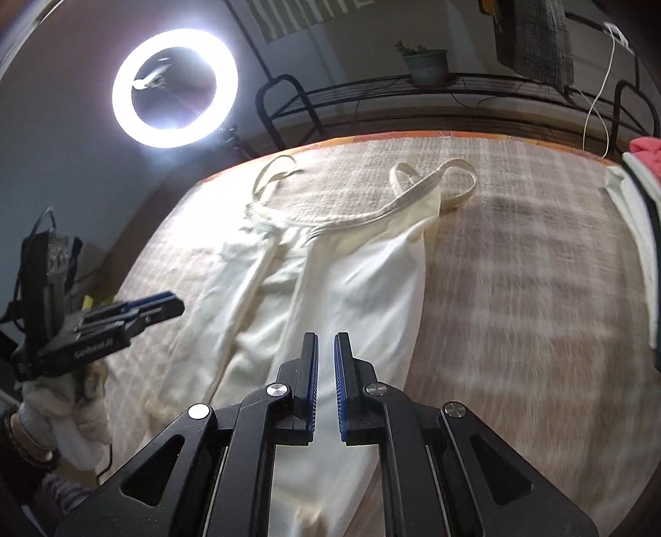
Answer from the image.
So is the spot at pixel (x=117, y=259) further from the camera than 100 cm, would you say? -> Yes.
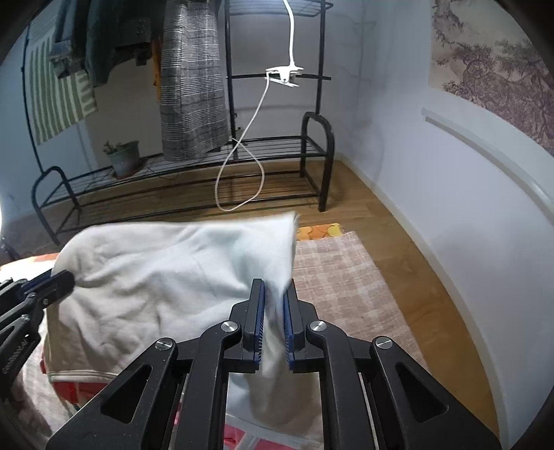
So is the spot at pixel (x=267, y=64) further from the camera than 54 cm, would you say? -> Yes.
